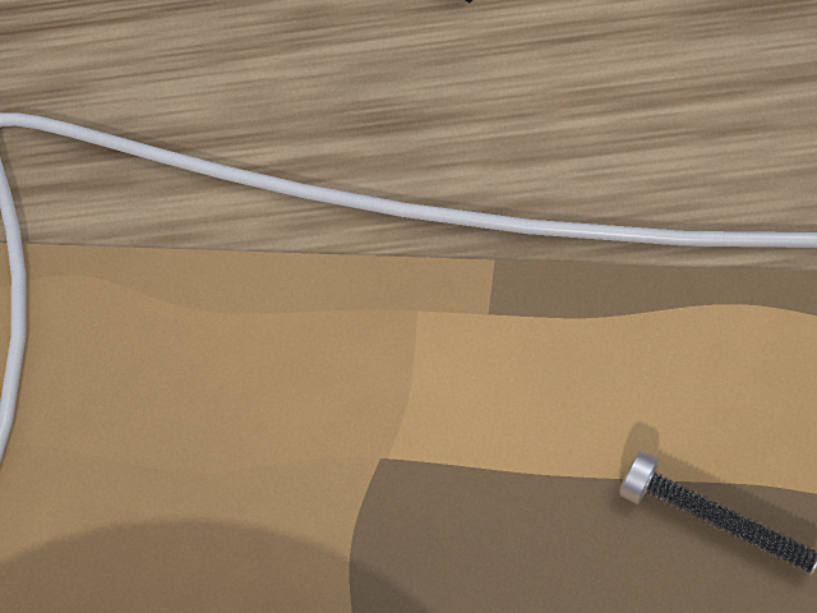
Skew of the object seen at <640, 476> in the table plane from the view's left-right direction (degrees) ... 31
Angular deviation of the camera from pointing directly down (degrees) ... 29
